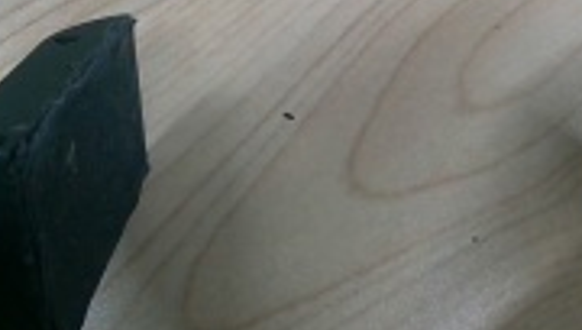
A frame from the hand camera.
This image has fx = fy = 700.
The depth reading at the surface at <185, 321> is 101 mm.
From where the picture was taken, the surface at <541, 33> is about 113 mm away.
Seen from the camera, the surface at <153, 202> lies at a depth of 106 mm.
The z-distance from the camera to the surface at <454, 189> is 105 mm.
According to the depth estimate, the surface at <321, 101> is 110 mm from the camera.
